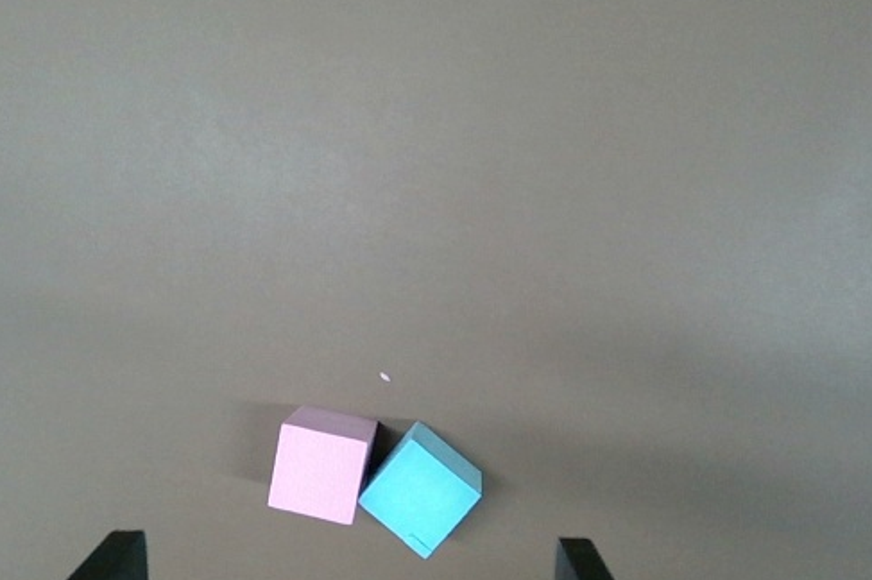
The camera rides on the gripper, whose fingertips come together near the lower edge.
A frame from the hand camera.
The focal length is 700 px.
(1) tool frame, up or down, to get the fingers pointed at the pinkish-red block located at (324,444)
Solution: down
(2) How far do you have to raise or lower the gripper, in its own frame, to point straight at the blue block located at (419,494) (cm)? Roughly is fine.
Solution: down: 9
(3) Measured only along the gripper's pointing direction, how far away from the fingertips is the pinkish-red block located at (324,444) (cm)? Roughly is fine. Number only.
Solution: 30
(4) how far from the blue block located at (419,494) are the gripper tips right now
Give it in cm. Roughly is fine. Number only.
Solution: 31
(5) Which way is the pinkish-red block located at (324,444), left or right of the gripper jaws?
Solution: left
